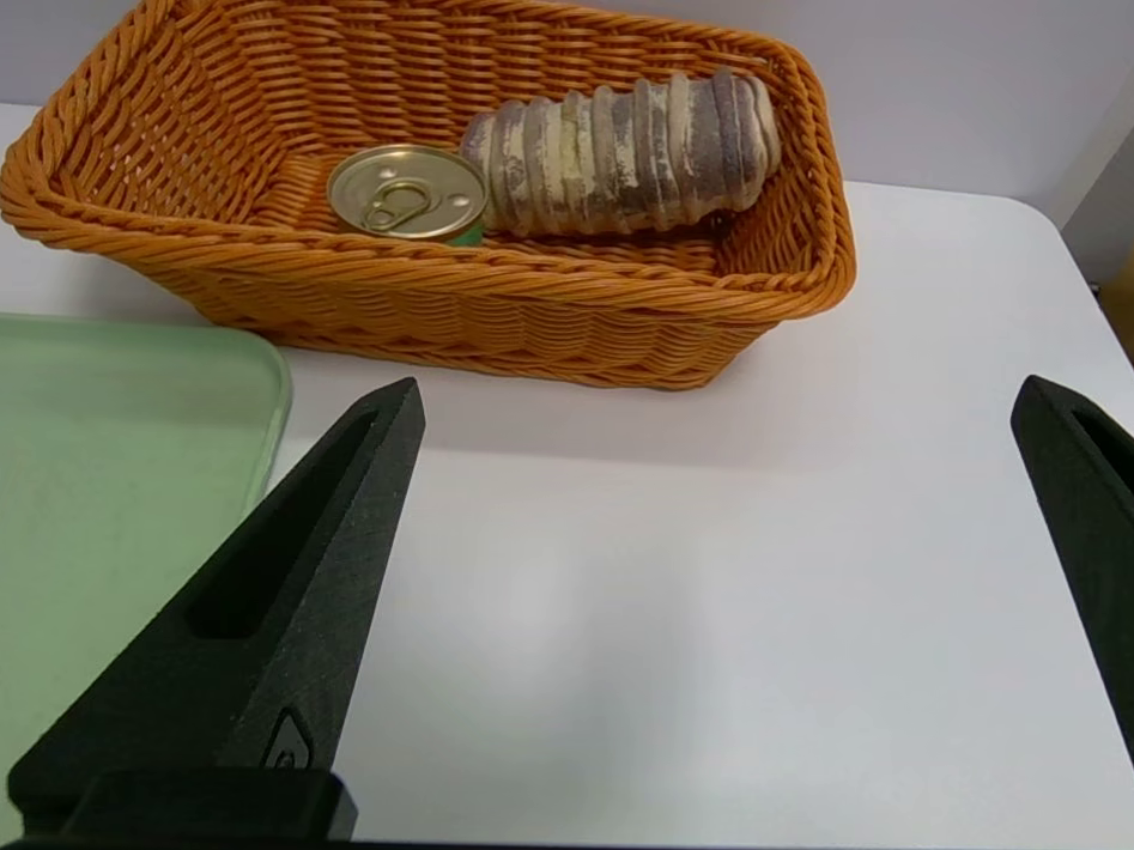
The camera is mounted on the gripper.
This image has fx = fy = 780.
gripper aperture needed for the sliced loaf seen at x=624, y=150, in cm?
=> Approximately 6.7 centimeters
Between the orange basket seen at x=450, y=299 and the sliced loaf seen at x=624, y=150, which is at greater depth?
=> The sliced loaf
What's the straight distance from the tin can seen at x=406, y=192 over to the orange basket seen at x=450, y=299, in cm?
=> Approximately 8.3 centimeters
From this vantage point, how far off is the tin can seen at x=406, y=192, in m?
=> Approximately 0.340 meters
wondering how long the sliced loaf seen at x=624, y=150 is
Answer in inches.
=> Approximately 5.3 inches
